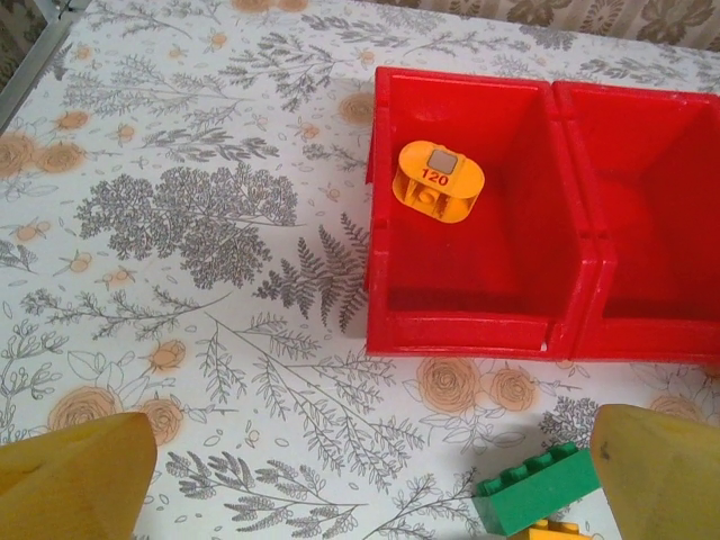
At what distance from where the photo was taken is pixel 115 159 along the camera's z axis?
1.101ft

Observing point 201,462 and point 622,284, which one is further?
point 622,284

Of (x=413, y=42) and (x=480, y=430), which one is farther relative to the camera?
(x=413, y=42)

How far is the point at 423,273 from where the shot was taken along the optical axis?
1.004 feet

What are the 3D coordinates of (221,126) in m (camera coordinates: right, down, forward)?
(-0.117, -0.118, 0.359)

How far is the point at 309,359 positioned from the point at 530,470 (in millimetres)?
140

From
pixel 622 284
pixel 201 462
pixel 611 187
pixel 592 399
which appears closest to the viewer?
pixel 201 462

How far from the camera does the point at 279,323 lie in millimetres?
285

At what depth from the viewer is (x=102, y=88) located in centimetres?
36.9

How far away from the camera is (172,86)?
0.375 metres

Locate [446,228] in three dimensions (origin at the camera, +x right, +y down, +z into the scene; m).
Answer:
(0.061, -0.031, 0.324)

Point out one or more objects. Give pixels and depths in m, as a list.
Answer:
- tray (473, 335): 0.251 m

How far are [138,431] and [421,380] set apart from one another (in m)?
0.206

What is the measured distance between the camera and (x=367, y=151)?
357 mm

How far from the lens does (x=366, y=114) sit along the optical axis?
0.377 meters

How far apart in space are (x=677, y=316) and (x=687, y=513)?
293mm

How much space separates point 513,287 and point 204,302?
0.691 ft

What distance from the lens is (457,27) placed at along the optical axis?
44.2cm
